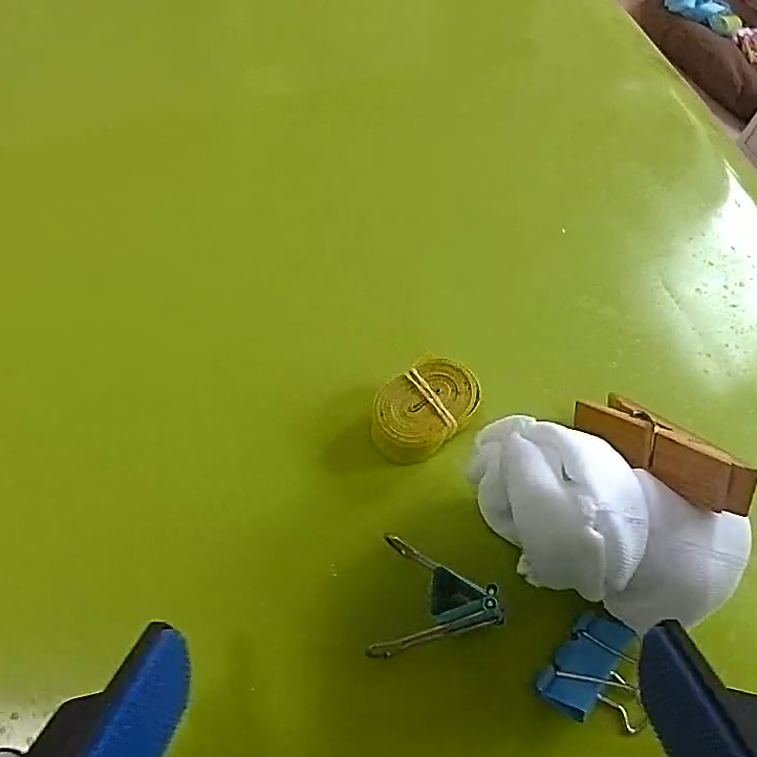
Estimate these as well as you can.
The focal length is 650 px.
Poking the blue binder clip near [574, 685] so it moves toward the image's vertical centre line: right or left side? right
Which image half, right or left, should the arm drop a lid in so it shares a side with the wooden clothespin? right
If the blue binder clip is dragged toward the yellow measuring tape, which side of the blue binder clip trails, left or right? right
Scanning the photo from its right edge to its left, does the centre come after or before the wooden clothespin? after
